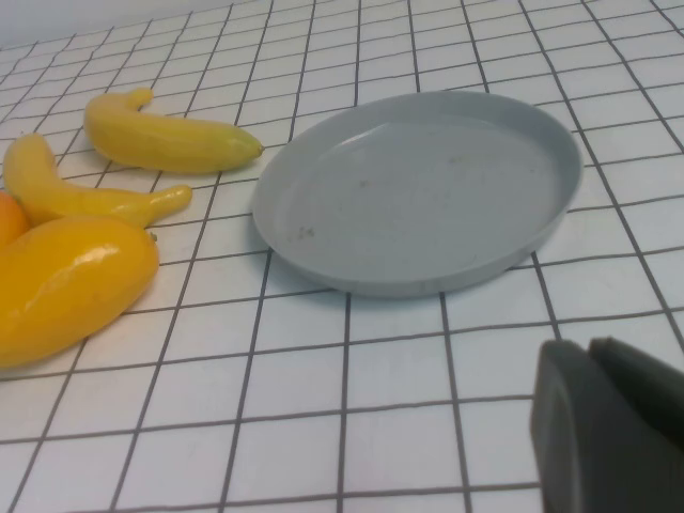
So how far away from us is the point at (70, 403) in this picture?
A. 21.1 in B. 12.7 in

B

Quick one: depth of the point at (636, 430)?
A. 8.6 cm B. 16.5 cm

A

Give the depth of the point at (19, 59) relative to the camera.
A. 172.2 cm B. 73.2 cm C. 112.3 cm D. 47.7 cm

B

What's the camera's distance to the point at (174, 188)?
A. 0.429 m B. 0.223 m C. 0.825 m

A

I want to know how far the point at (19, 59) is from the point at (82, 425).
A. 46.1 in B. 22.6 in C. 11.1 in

B

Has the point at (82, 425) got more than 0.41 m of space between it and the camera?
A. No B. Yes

A

